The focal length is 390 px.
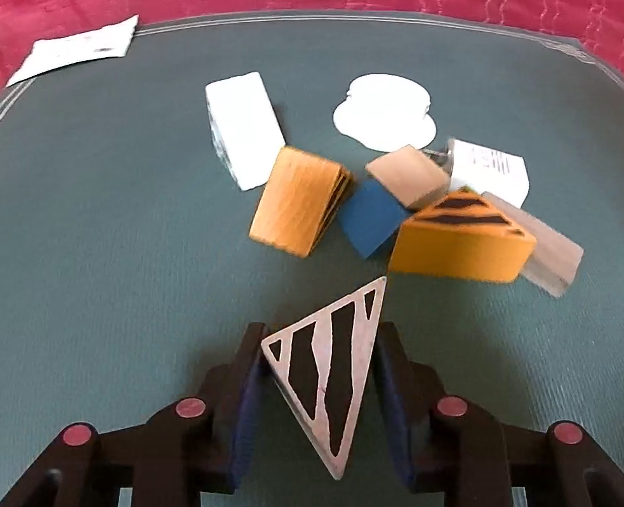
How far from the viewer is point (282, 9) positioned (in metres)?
0.41

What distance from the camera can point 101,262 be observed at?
16.5 centimetres

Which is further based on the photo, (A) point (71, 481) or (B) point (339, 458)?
(B) point (339, 458)

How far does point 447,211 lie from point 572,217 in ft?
0.35

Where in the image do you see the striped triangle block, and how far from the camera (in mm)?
[325, 371], 95 mm

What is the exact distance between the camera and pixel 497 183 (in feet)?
0.59

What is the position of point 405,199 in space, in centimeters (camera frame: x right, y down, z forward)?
(4.0, -2.3, 16.3)

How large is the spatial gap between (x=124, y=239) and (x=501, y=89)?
315 mm

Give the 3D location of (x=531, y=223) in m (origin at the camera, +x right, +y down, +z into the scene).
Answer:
(0.106, -0.013, 0.167)

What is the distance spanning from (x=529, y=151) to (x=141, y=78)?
0.31m

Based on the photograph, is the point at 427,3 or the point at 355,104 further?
the point at 427,3

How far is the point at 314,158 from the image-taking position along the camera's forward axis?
0.17 m

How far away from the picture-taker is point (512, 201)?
0.600 ft

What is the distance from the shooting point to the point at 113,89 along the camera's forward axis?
27.9 cm

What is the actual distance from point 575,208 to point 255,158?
0.625 ft

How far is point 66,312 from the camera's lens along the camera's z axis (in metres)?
0.15

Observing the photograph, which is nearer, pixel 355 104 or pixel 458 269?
pixel 458 269

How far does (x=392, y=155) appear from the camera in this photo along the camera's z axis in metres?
0.18
